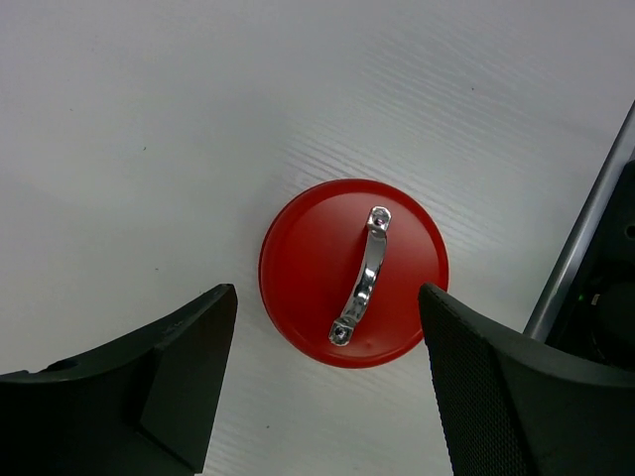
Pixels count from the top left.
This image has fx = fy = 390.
Relative to the spot at pixel (163, 376), how far back does the spot at pixel (266, 100) sit?
Relative to the spot at pixel (163, 376), the spot at pixel (266, 100) is further back by 14 centimetres.

Please estimate how far the spot at pixel (319, 327) lies from the curved metal handle seen at (360, 275).
distance from the spot at pixel (319, 327) to the curved metal handle seen at (360, 275) is roughly 4 centimetres

Where along the depth axis is the flat red lid seen at (308, 268), counting from the camera?
The flat red lid seen at (308, 268) sits 21 centimetres from the camera.

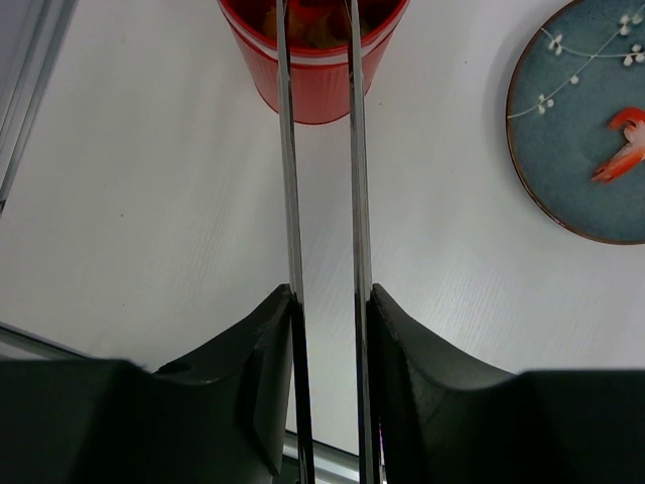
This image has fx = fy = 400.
Relative to the red lunch box seen at (312, 71), how far back does the spot at pixel (369, 108) sit?
Relative to the red lunch box seen at (312, 71), the spot at pixel (369, 108) is further back by 13 centimetres.

Please estimate how far the spot at pixel (237, 380) lies from the red lunch box seen at (312, 71).
distance from the spot at pixel (237, 380) to the red lunch box seen at (312, 71) is roughly 19 centimetres

Where along the depth axis is the spot at pixel (541, 139), counting from the camera?
The spot at pixel (541, 139) sits 33 centimetres from the camera.

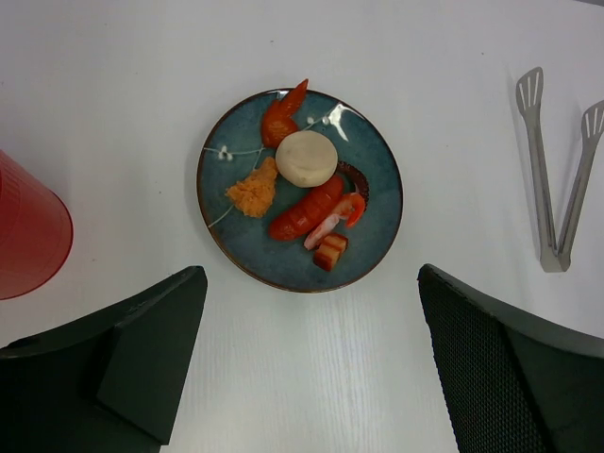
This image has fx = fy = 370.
Relative to the spot at pixel (192, 386), how far back does the orange wedge seen at (283, 113) sit?
Relative to the spot at pixel (192, 386), the orange wedge seen at (283, 113) is further back by 5 centimetres.

Please estimate how far the food seen at (305, 179) lies from the pale round slice seen at (305, 158).
distance from the food seen at (305, 179) to the pale round slice seen at (305, 158) is roughly 2 centimetres

Where along the depth axis is the plate seen at (274, 256), counting from the camera?
The plate seen at (274, 256) sits 35 centimetres from the camera.

